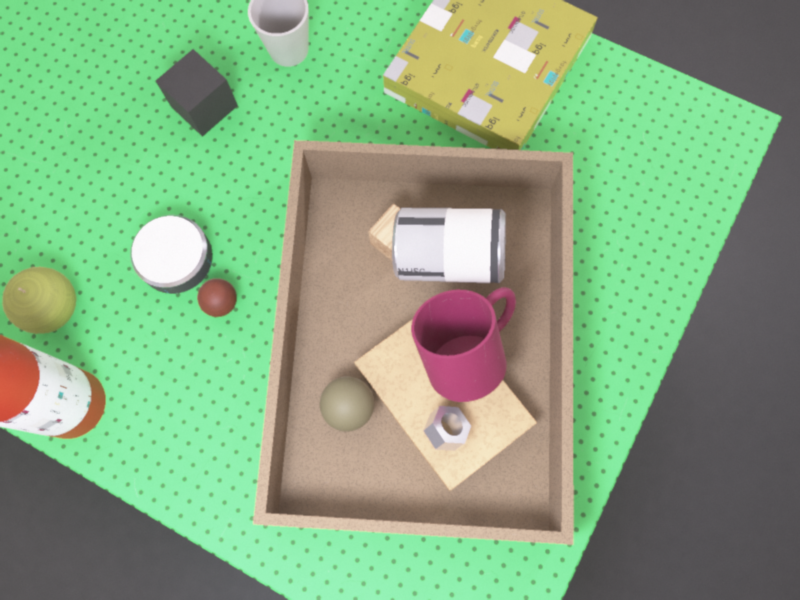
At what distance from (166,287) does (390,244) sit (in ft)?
0.816

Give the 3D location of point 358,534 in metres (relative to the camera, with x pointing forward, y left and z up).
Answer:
(0.779, 0.043, -0.242)

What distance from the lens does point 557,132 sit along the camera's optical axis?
0.897m

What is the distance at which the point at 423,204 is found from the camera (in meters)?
0.873

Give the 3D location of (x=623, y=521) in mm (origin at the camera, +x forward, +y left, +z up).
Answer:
(1374, -406, -403)

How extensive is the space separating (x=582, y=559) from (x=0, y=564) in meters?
1.056

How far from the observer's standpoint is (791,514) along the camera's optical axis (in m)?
1.371

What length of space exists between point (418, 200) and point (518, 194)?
0.116 m

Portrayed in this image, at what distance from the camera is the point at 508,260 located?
85.2cm

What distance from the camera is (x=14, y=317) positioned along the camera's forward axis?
79.1 cm

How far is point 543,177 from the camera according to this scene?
846 millimetres

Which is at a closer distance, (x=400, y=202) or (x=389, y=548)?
(x=389, y=548)

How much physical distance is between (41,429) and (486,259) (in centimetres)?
46.2

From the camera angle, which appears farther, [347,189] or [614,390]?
[347,189]

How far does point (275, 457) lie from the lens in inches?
29.52

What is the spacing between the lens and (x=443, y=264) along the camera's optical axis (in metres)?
0.743

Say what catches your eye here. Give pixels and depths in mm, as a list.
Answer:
- can (171, 254): 828 mm
- box (489, 64): 878 mm
